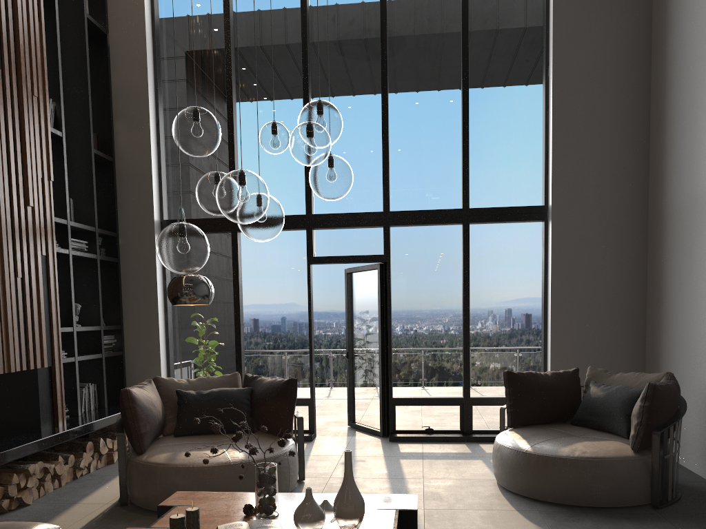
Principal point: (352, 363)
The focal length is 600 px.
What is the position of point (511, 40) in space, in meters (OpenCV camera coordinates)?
(1.68, -3.42, 6.39)

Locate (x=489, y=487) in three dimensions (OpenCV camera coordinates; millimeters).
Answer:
(1092, 1001, 4840)

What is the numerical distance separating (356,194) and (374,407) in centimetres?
243

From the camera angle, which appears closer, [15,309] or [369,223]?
[15,309]

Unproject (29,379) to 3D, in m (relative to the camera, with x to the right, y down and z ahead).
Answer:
(-2.71, 0.14, 5.06)

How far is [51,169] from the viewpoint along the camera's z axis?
5.24m

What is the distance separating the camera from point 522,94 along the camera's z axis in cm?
642

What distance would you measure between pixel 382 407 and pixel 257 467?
12.5 feet

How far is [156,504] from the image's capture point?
431 cm

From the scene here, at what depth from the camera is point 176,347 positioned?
707 centimetres

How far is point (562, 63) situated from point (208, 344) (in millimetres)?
4825

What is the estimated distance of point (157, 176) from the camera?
679cm

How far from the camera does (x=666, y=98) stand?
566cm

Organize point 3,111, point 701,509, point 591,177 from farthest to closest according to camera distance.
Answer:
point 591,177 > point 3,111 > point 701,509

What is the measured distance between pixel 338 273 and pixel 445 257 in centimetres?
1797

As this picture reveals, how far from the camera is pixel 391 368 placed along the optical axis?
671 centimetres

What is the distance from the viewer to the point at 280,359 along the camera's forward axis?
6.95m

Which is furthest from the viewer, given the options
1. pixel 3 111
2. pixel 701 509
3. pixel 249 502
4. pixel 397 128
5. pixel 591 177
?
pixel 397 128

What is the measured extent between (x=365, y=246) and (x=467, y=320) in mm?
1396

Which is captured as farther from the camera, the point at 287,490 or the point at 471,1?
the point at 471,1

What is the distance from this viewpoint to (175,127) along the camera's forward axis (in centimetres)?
292

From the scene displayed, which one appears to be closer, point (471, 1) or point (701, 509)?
point (701, 509)

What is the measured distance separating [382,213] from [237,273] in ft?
5.78
